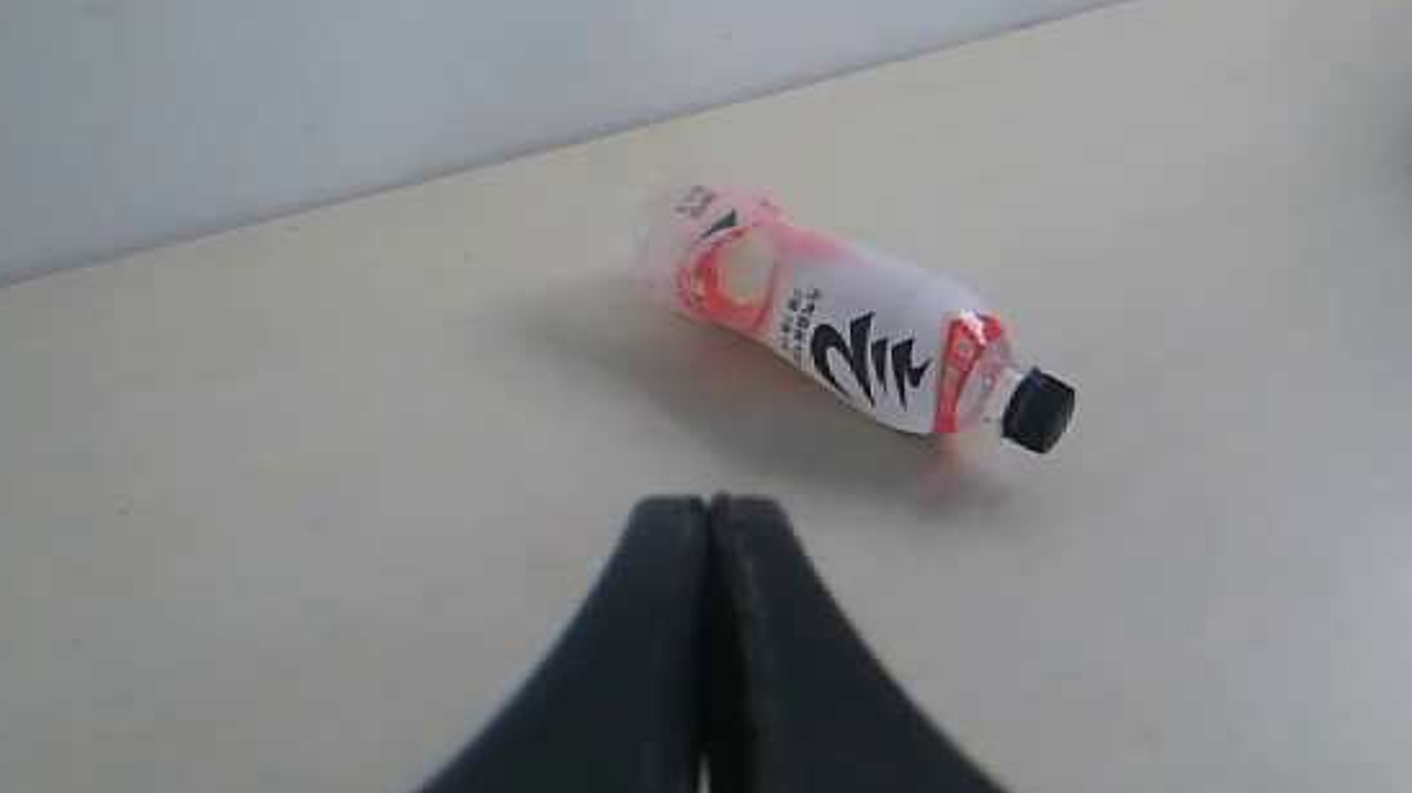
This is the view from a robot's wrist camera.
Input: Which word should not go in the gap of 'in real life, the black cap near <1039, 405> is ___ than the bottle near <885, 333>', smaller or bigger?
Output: bigger
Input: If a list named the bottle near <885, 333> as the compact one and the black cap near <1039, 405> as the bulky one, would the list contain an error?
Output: yes
